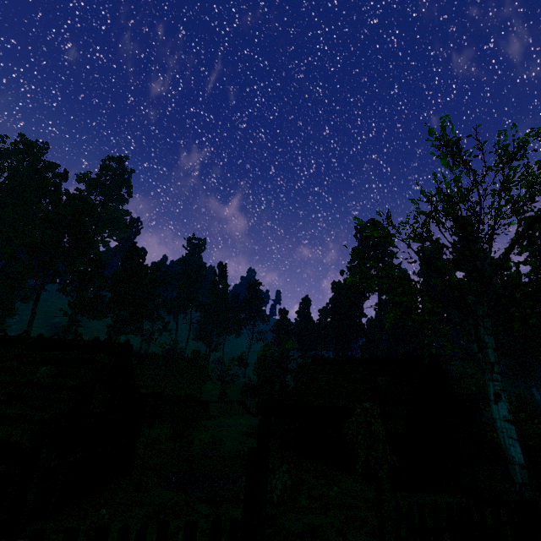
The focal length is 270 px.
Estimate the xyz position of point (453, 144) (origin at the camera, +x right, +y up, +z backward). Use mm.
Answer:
(8166, 5601, -12070)

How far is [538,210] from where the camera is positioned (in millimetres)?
58906

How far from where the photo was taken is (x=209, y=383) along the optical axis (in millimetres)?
66938

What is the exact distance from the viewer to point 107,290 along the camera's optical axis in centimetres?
5825

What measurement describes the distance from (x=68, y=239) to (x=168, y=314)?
3201 centimetres

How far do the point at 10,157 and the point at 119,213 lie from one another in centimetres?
2756

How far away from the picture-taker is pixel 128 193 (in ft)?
256

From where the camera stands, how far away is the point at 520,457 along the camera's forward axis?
10148mm

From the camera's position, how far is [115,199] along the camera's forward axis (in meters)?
77.2

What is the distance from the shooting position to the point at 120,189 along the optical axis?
76812mm

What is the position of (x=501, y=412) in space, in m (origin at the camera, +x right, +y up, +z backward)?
(9.31, -5.70, -10.89)

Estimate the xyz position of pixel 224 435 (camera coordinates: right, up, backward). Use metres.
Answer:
(-4.69, -16.84, -27.56)

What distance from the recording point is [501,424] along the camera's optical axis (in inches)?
423

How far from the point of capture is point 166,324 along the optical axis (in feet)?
229
